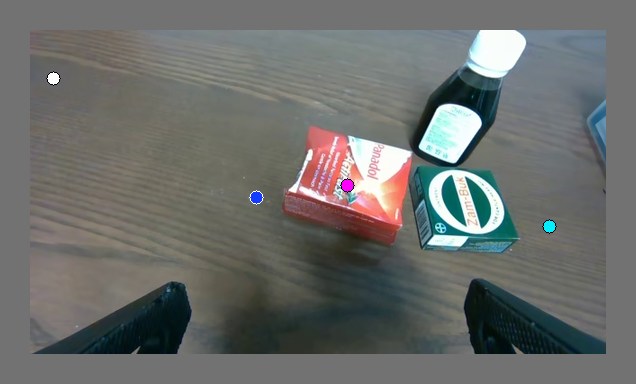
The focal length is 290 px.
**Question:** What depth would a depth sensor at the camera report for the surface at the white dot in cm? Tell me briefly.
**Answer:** 29.5 centimeters from the camera.

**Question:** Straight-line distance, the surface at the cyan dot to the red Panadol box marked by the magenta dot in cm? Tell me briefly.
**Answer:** Close to 17.6 centimeters.

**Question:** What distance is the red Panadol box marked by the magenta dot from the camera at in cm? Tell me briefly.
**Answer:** Maybe 20.9 centimeters.

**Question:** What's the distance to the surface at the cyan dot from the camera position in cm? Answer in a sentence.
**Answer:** The camera is 23.9 centimeters from the surface at the cyan dot.

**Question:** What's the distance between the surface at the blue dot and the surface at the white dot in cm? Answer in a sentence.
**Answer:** My estimate is 25.9 centimeters.

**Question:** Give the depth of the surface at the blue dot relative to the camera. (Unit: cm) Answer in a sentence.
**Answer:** I'd say 23.4 centimeters.

